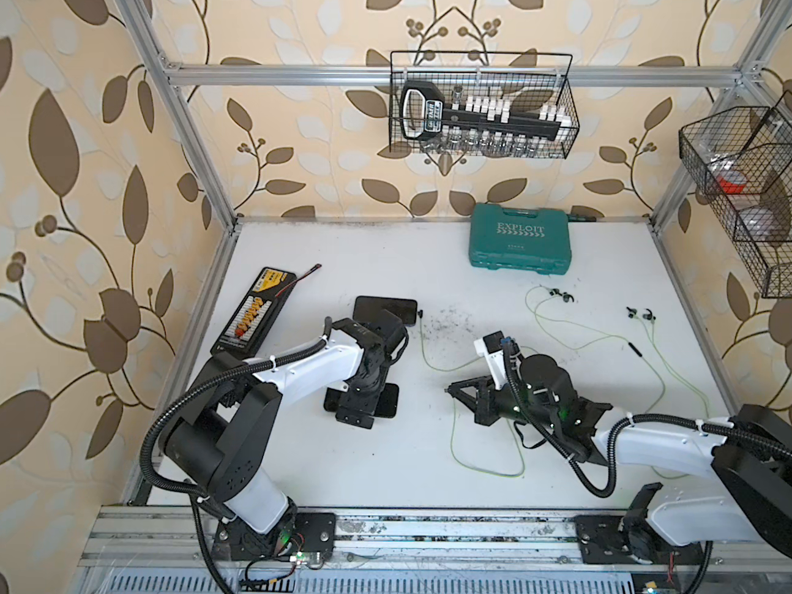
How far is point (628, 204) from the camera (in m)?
1.236
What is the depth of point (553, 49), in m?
0.906
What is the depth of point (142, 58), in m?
0.898
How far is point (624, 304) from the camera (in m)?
1.070
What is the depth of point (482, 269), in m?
1.117
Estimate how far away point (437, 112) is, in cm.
85.5
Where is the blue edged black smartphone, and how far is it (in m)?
(401, 308), 1.069 m
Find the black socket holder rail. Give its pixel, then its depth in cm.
(423, 112), 86.0 cm
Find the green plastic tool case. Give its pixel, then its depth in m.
(500, 236), 1.141 m
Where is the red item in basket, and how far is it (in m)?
(730, 181), 0.824 m
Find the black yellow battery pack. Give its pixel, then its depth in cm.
(243, 337), 95.8 cm
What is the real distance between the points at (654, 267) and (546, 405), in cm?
65.7
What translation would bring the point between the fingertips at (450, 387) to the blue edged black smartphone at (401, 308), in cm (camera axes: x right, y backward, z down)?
-9.8, -24.0, -12.1
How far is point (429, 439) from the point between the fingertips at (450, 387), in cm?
12.5
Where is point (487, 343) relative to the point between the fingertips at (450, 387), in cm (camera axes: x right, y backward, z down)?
5.9, 6.3, -9.2
